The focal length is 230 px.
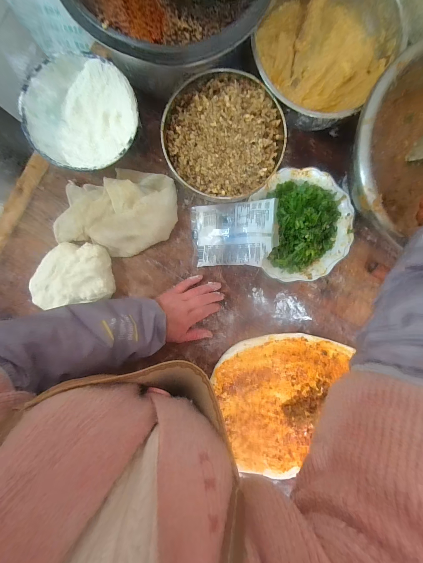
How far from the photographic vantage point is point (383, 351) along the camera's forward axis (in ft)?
0.703

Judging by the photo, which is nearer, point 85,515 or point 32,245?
point 85,515

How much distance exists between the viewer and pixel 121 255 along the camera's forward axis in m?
0.434

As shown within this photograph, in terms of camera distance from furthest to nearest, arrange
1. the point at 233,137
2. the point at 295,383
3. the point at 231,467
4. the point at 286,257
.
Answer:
the point at 295,383 → the point at 286,257 → the point at 233,137 → the point at 231,467

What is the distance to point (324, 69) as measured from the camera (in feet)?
1.266

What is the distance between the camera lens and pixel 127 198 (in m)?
0.389

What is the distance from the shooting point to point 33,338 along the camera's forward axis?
248 millimetres

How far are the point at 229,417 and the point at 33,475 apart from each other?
0.398 metres

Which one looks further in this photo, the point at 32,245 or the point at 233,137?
the point at 32,245

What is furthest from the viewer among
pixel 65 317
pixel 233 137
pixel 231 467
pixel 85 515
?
pixel 233 137

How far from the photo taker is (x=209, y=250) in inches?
16.77

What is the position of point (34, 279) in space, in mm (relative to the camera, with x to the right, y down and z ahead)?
(-292, -3, 387)

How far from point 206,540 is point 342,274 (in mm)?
450

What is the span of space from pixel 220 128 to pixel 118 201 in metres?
0.195

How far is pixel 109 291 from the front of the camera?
1.363ft

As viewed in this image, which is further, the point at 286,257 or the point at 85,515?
the point at 286,257

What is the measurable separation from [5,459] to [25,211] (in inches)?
16.53

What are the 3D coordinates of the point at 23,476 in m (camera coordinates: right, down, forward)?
(-0.099, 0.103, 0.124)

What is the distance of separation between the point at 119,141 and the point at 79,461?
1.344 ft

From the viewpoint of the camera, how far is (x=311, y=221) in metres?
0.383

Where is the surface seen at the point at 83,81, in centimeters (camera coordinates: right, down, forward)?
(-19.6, -30.6, 35.9)

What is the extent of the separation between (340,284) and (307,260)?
95 mm

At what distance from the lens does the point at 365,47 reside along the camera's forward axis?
37.3 cm
